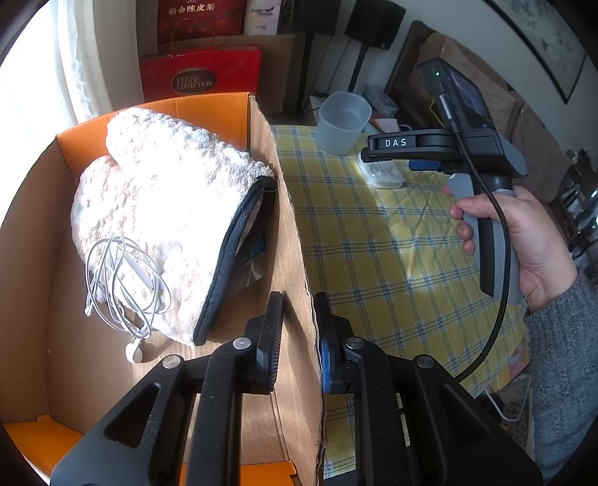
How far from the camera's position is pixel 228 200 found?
0.12 metres

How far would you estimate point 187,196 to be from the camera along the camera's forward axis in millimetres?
128

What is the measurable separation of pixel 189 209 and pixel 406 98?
91.3 cm

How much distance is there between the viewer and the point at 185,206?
0.428 feet

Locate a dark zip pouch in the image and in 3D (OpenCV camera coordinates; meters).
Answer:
(239, 246), at (-0.033, 0.003, 0.129)

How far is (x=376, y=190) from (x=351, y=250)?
102 millimetres

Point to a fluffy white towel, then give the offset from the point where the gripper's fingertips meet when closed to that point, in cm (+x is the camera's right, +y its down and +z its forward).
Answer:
[160,209], offset (-9.6, -5.7, 1.2)

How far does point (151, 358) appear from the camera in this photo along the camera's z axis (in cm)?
13.4

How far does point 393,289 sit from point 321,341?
152mm

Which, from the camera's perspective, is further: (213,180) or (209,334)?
(209,334)

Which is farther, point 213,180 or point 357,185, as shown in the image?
point 357,185

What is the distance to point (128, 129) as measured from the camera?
11.8 centimetres

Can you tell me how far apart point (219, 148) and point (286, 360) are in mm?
126

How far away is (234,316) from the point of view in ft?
0.54

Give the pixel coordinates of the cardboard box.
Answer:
(295,239)

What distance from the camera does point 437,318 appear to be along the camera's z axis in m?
0.19

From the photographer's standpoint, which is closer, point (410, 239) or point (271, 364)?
point (271, 364)

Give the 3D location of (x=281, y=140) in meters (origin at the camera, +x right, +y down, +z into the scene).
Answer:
(-0.019, -0.135, 0.289)

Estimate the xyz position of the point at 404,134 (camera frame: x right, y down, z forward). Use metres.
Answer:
(0.089, -0.087, 0.161)

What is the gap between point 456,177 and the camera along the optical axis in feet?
0.53
